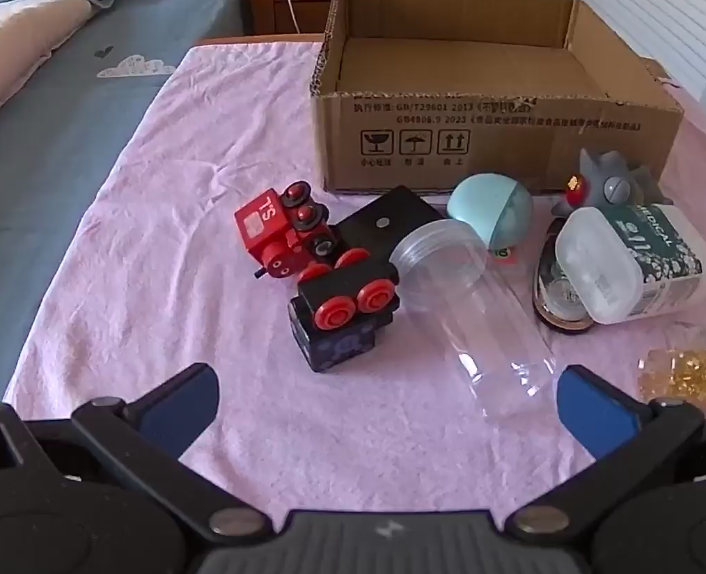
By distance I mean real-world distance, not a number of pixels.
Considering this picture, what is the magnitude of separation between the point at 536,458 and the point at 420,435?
2.21 inches

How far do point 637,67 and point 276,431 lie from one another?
369 millimetres

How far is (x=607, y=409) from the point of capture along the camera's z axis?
0.346 ft

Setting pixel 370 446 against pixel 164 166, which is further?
pixel 164 166

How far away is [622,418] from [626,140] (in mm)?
269

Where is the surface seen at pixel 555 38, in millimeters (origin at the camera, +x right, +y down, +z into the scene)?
(214, -263, 478)

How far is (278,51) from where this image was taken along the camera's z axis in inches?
19.53

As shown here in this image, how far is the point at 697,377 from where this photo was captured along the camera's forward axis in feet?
0.690

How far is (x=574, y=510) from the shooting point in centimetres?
6.1

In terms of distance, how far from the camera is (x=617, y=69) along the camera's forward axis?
1.230ft

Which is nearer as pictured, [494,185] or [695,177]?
[494,185]

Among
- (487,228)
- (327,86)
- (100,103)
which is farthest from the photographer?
(100,103)

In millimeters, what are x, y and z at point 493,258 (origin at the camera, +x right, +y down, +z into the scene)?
(81, -16, 294)

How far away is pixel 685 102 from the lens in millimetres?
442

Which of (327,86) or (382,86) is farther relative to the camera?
(382,86)

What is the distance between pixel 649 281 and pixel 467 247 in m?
0.095

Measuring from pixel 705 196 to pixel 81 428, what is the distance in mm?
433

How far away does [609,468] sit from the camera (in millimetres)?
69

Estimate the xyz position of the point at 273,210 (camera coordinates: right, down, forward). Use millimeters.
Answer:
(-45, -43, 289)

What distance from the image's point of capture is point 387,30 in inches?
18.94

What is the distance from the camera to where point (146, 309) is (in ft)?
0.945

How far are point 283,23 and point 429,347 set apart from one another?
90.1cm

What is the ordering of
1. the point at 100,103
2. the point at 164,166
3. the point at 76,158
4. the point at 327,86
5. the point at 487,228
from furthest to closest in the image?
the point at 100,103, the point at 76,158, the point at 164,166, the point at 327,86, the point at 487,228
